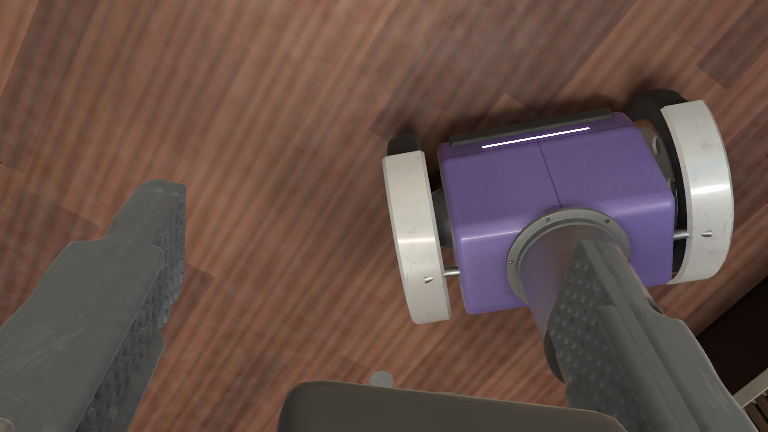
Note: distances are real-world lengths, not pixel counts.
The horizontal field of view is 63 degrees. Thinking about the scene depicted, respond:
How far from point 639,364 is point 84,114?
1337 millimetres

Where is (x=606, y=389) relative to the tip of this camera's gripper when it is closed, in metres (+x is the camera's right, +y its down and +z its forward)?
(0.047, 0.025, -0.029)

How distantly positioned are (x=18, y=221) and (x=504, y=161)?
3.480 feet

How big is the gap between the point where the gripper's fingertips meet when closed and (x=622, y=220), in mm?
894

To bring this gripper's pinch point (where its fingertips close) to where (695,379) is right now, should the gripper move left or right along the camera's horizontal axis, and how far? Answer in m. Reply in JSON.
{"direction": "right", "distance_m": 0.058}

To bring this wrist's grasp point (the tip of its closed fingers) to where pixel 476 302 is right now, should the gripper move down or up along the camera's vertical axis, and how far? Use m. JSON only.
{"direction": "down", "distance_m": 0.133}

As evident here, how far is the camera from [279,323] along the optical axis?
152.9cm

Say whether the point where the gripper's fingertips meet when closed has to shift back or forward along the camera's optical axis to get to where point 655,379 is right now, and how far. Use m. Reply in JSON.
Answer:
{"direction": "back", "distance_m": 0.045}

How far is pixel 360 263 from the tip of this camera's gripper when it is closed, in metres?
1.294

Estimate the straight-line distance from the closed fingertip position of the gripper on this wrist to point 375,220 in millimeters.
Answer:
1234

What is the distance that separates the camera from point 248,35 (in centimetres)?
119.0

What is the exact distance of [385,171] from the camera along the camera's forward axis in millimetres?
1046

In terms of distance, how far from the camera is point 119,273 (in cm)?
11.4

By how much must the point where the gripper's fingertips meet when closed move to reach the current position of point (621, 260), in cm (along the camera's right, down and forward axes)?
(5.7, 0.0, -1.0)

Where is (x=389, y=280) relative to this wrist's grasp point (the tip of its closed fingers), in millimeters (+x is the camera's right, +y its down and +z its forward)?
(14, 140, 1314)

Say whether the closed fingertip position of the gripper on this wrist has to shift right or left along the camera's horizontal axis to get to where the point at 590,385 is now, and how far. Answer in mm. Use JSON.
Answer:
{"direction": "right", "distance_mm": 47}

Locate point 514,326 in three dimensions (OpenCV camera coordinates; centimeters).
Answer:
(32.1, 27.1, 154.4)

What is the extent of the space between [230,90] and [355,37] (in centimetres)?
27.0

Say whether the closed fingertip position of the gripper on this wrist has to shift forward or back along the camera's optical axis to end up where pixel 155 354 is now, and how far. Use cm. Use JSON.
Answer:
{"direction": "back", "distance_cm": 2.8}

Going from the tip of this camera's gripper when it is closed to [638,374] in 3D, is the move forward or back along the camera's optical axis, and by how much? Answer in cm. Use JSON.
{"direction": "back", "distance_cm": 4.3}
